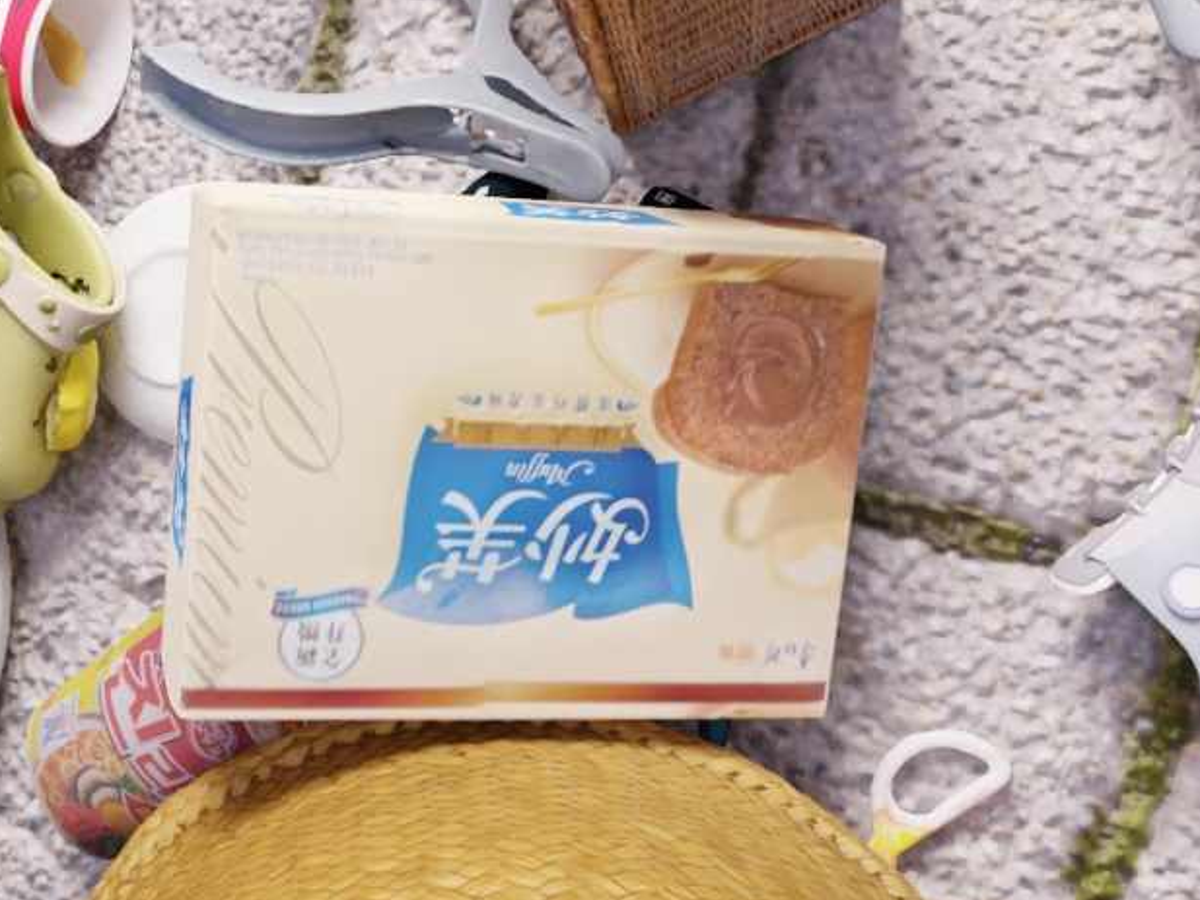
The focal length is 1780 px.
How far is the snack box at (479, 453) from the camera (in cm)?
54.5
